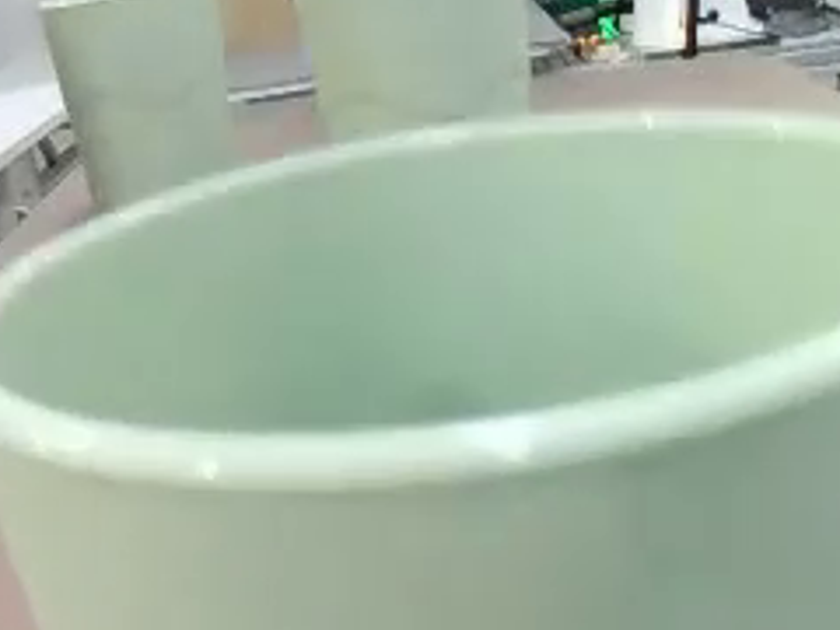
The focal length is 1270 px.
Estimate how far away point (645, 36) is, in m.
2.150
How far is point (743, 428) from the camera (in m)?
0.064
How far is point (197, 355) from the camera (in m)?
0.118
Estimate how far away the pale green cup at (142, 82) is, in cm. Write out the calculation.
True size ≈ 7.4 cm
Endpoints: (69, 101), (222, 62)
Apparent size = √((222 - 69)² + (101 - 62)²) = 158 px
Distance from the camera = focal length × true size / apparent size = 1270 × 7.4 / 158 = 59.5 cm
